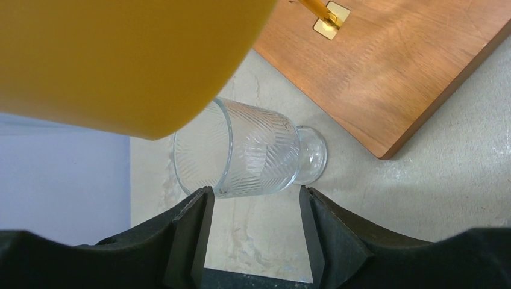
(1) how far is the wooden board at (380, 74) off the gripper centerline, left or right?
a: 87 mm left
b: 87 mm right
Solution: b
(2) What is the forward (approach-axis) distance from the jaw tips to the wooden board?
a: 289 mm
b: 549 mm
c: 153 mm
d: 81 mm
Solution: d
